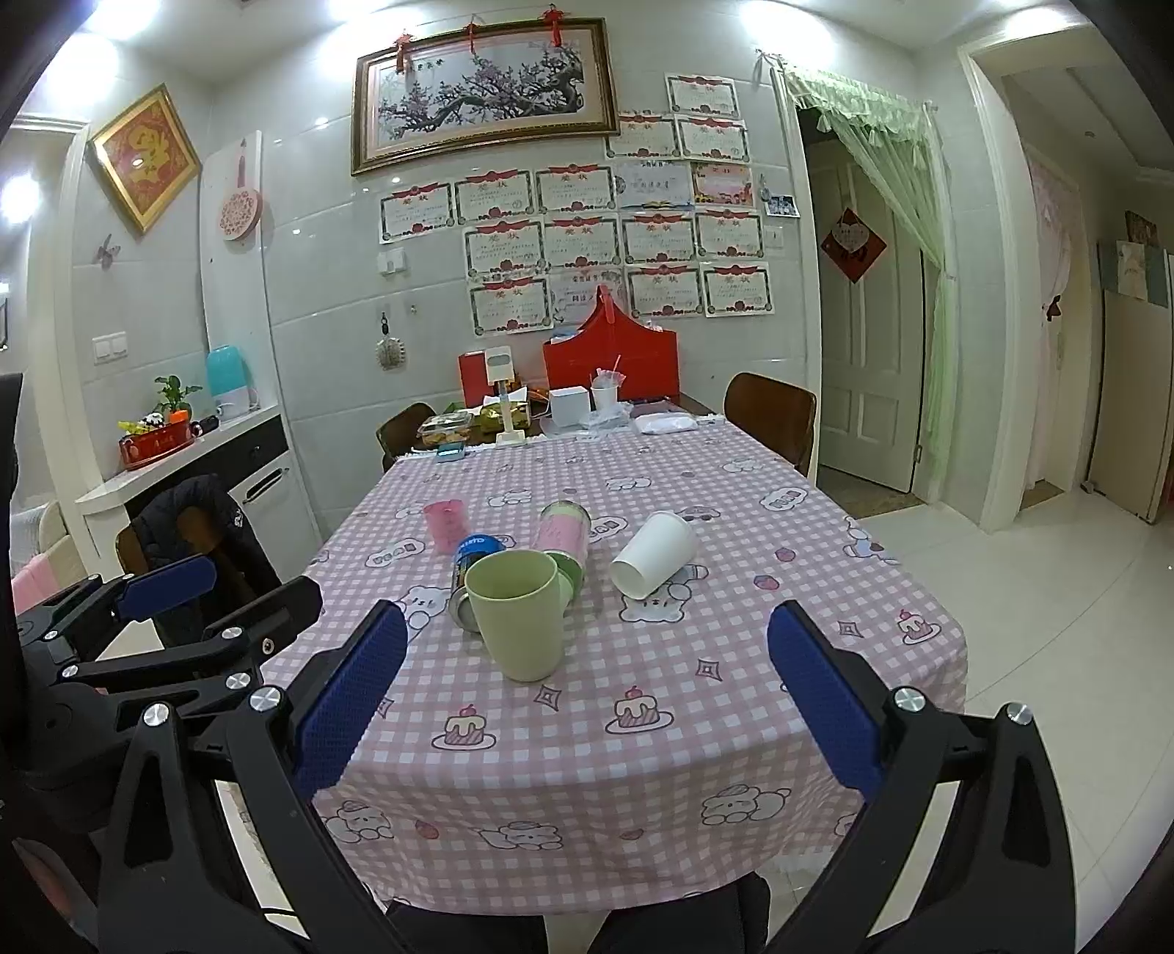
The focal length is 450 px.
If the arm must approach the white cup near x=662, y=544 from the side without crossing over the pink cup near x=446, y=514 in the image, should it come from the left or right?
Right
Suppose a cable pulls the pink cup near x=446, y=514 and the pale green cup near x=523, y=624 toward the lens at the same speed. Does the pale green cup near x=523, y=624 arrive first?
Yes
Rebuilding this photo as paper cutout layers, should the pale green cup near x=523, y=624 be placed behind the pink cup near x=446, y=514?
No
